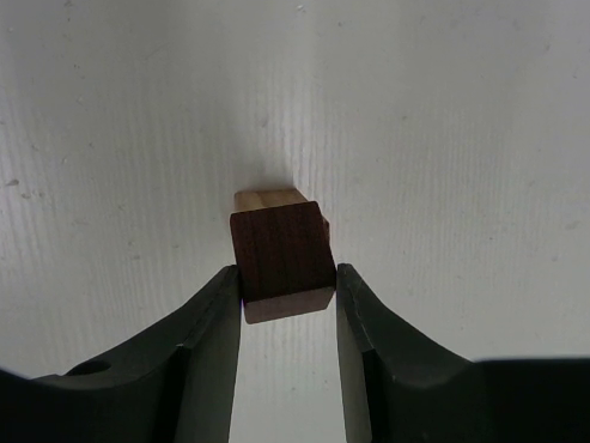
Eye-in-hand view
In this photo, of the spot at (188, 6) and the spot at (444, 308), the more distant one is the spot at (444, 308).
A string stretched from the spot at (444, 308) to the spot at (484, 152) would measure 8 cm.
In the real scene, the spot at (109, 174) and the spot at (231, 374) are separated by 11 cm, point to point.
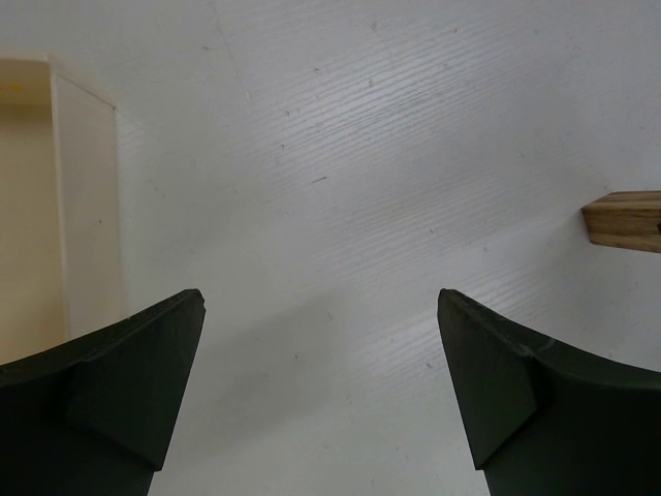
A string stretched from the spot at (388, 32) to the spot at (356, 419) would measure 25 cm.
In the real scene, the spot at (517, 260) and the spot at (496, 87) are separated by 12 cm, point to point.
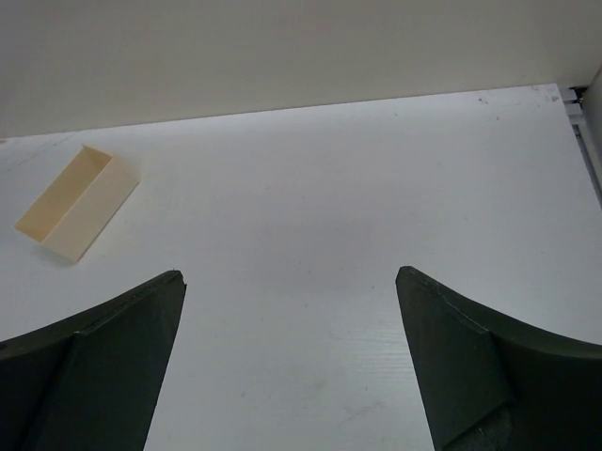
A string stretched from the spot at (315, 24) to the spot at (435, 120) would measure 23 cm.
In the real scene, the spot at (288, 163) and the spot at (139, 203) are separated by 25 cm, point to point.
